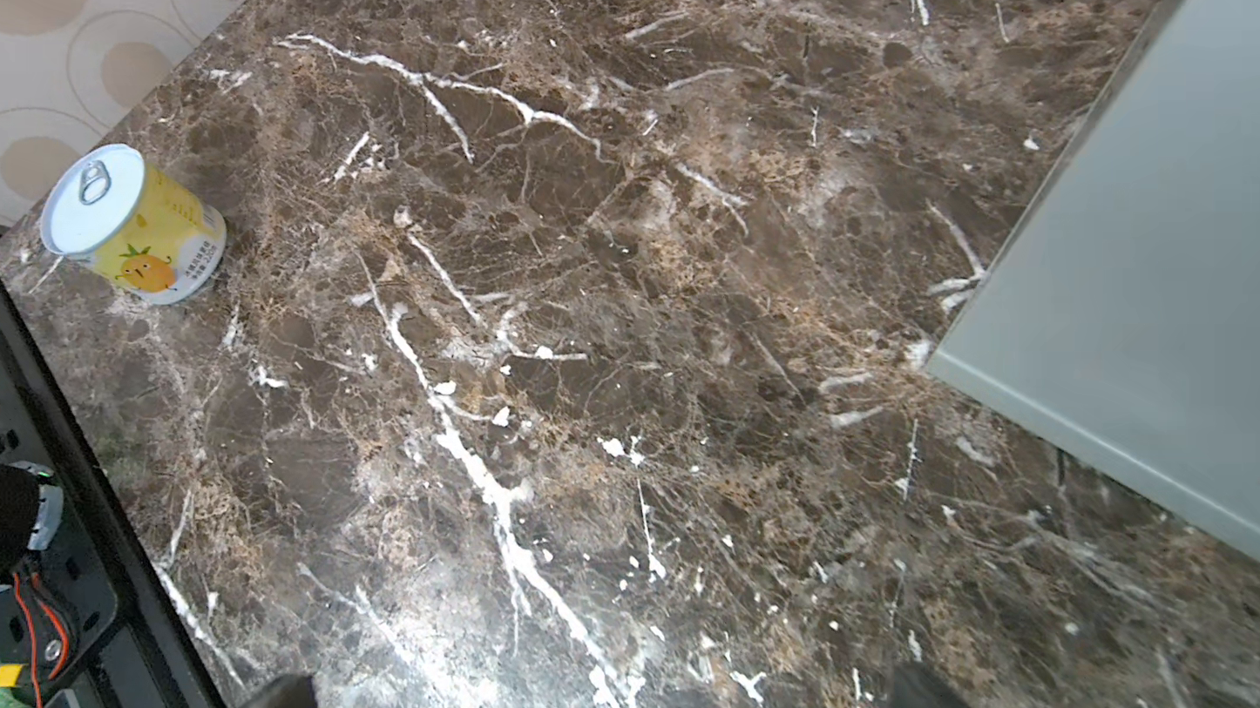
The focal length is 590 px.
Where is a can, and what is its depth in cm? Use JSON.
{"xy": [126, 221], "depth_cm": 34.5}
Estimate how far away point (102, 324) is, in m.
0.41
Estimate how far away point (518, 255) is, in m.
0.34
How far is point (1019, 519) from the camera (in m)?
0.24
